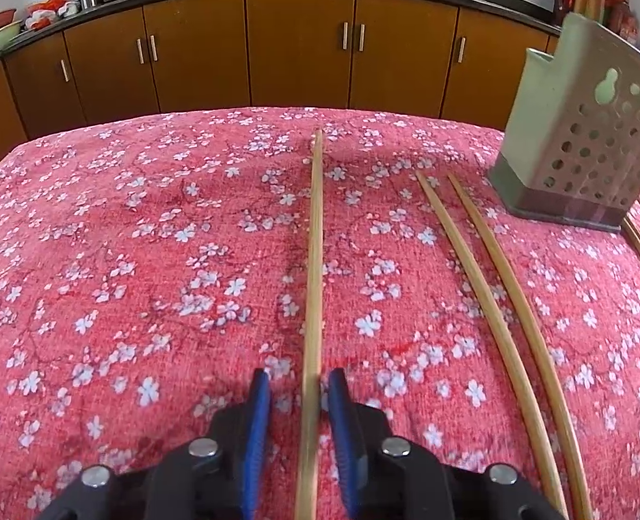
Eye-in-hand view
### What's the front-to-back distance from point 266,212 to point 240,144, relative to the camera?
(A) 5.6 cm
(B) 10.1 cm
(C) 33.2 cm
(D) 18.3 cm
A

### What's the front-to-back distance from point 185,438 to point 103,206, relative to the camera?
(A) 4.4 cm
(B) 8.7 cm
B

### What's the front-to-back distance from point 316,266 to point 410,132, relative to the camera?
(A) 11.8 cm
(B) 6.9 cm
A

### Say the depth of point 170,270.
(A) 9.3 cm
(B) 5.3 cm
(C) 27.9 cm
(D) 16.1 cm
D

